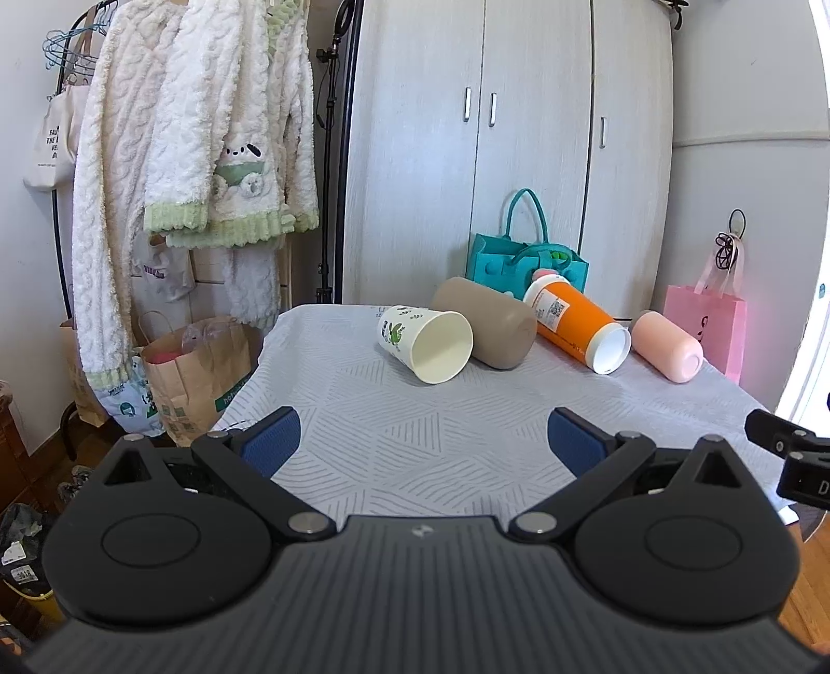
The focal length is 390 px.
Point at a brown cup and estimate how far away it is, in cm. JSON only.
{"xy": [502, 324], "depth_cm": 37.3}
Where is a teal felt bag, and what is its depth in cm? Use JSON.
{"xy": [499, 263], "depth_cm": 87.4}
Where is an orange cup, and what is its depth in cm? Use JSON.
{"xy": [571, 321], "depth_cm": 41.7}
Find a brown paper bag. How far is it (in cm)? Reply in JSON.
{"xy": [194, 387], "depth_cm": 84.7}
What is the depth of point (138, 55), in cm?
51.2
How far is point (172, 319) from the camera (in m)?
1.145
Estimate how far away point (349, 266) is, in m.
1.033
